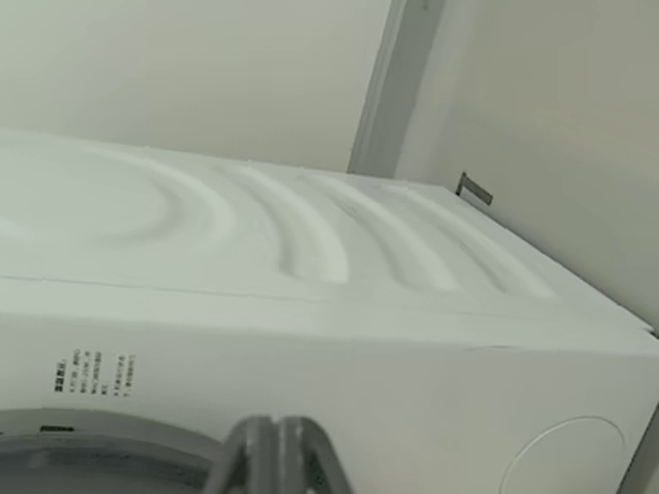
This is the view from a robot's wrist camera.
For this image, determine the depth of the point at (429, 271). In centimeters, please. 62.4 cm
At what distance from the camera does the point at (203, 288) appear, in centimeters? 49.1 cm
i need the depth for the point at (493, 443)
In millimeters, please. 514 mm
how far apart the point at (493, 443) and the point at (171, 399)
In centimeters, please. 21.2 cm
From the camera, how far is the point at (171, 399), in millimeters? 455 mm
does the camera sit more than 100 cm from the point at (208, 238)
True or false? False
